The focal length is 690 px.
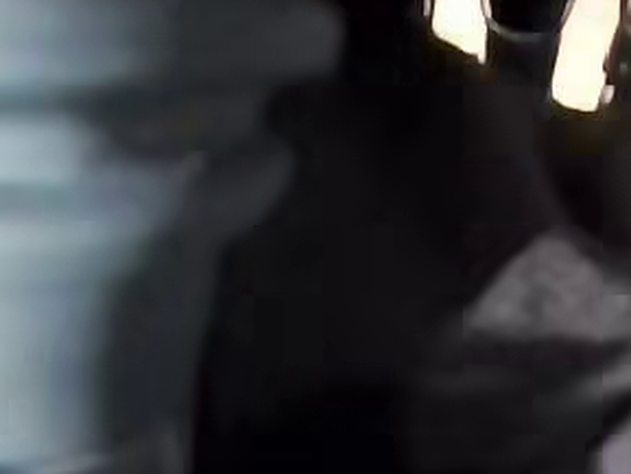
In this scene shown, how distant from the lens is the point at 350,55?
0.303ft

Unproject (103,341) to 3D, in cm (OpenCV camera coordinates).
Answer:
(-1.7, 0.9, 6.0)

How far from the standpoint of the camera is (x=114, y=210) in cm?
5.7

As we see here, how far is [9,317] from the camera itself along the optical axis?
0.188 feet

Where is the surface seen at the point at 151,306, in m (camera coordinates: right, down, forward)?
(-0.014, 0.006, 0.062)

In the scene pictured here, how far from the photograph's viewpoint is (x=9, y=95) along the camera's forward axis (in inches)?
2.00

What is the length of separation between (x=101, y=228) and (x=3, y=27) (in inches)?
0.57

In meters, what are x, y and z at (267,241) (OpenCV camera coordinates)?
(-0.006, 0.001, 0.088)

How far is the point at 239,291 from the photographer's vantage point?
0.09 m

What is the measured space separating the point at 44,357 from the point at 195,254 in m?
0.01

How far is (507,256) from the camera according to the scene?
0.277 feet

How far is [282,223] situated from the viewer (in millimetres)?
89

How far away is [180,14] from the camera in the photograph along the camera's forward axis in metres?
0.05

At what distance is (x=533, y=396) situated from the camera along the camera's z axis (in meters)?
0.08
